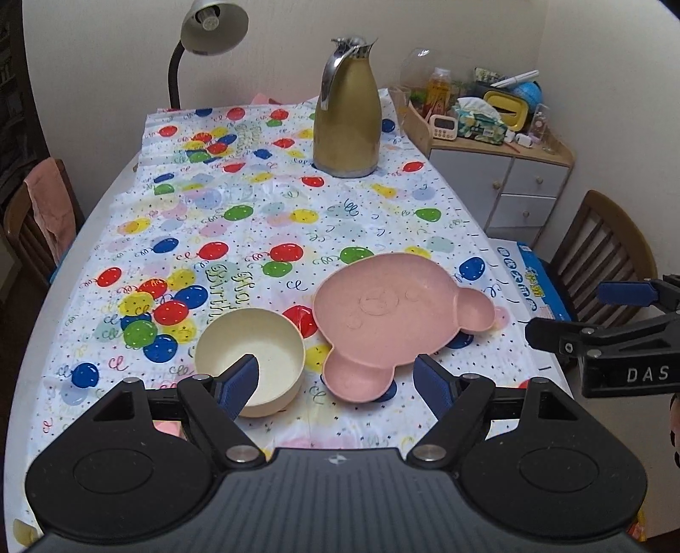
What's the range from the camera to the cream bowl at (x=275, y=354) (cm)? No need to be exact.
34 cm.
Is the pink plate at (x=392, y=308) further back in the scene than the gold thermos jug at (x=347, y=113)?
No.
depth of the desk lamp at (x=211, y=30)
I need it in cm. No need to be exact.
46 cm.
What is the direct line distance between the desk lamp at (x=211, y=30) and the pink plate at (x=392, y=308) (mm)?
640 mm.
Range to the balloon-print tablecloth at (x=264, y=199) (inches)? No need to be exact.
22 in.
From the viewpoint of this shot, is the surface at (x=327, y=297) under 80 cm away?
Yes.
